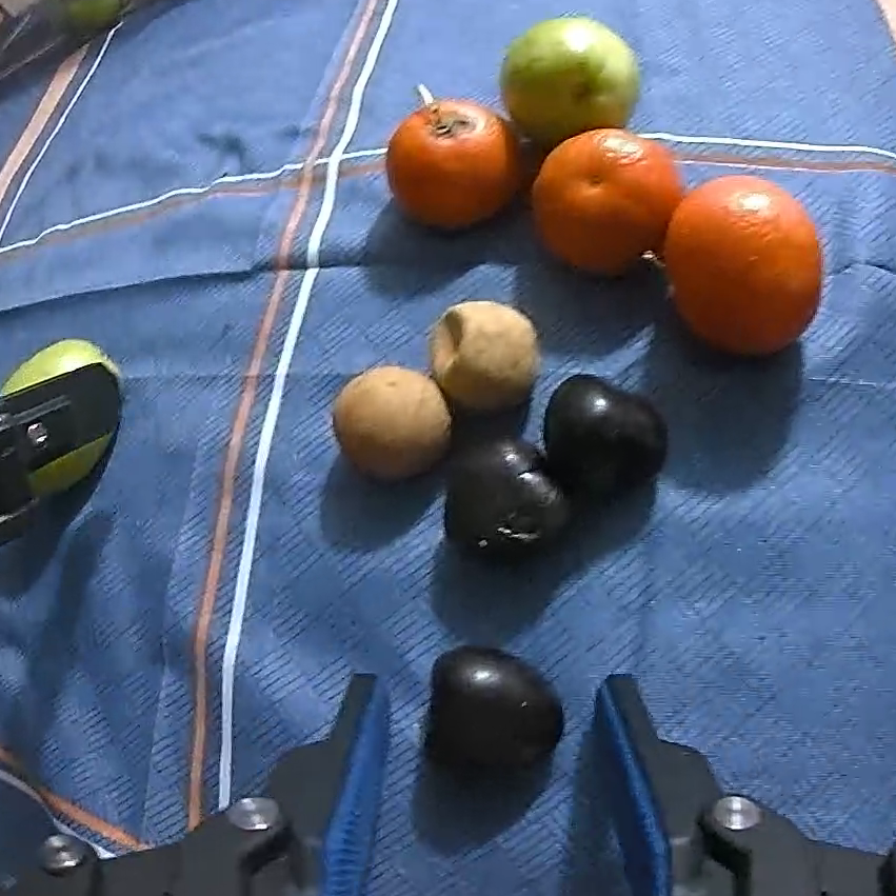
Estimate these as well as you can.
How wide is the small dark fruit near (497, 717), so I know how far to open the claw? Use centimeters. Answer: 2.6
i need the depth for the green apple near (568, 76)
Use centimeters. Answer: 12.6
